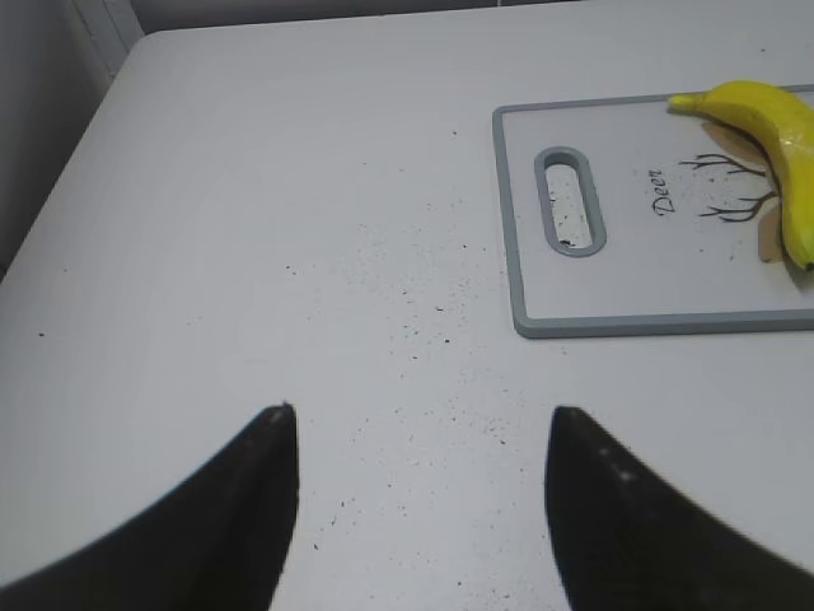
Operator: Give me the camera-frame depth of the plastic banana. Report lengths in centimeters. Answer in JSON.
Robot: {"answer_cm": 44.0}
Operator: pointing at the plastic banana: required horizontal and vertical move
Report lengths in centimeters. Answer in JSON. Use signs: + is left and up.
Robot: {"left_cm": -24.6, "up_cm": 3.2}
